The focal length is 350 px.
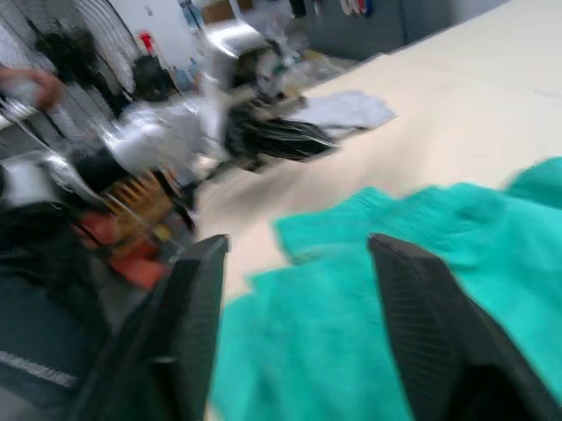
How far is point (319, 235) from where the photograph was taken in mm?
279

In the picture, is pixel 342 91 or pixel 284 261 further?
pixel 342 91

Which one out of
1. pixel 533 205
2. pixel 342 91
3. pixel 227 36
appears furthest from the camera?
pixel 342 91

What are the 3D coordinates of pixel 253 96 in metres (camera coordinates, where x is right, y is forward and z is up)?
(-0.024, 0.292, 0.095)

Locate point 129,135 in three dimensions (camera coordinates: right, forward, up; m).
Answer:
(-0.146, 0.328, 0.070)

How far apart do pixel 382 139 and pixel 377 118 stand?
0.164 feet

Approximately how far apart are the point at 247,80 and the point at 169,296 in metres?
0.25

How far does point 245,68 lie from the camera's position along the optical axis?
0.27m

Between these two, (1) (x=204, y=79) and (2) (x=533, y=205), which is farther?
(1) (x=204, y=79)

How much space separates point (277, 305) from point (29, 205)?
25.1 centimetres

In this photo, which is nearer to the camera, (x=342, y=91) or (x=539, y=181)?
(x=539, y=181)

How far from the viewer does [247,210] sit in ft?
1.22

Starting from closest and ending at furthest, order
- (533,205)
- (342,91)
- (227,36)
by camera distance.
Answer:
(533,205) < (227,36) < (342,91)

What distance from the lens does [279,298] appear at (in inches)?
8.68

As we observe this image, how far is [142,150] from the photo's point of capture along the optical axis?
1.083 ft

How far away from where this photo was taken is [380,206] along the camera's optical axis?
0.904 ft

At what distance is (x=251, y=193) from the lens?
0.40m

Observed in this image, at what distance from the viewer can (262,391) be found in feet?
0.57

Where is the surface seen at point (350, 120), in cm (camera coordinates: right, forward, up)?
(9.0, 44.7, 11.4)

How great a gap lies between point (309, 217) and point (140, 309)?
0.791 ft

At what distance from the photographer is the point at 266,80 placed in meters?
0.29

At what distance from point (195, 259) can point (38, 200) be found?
1.026ft

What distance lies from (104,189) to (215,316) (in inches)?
12.66
